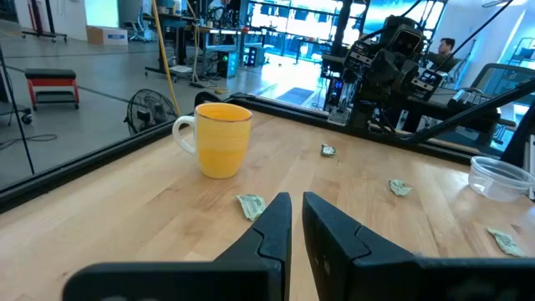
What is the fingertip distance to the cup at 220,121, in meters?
0.286 m
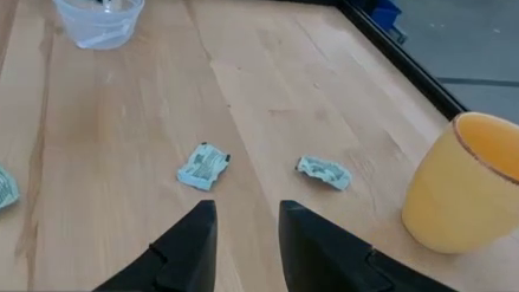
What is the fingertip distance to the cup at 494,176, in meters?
0.240 m
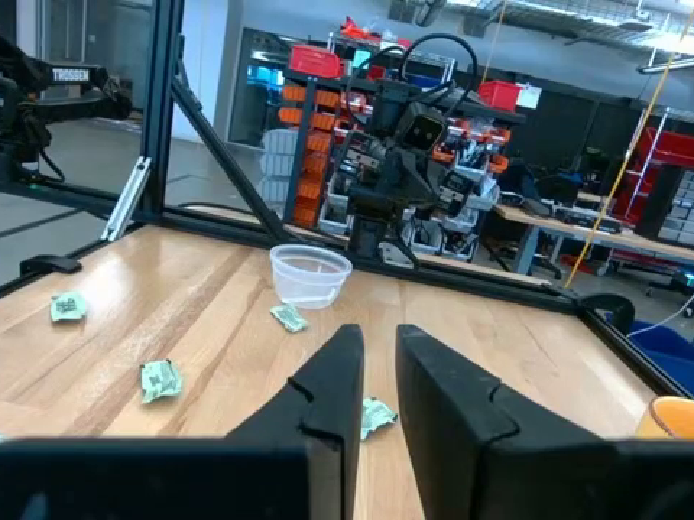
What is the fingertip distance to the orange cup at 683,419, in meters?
0.308 m
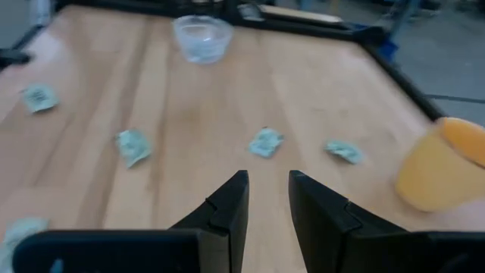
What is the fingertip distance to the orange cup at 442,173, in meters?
0.260 m
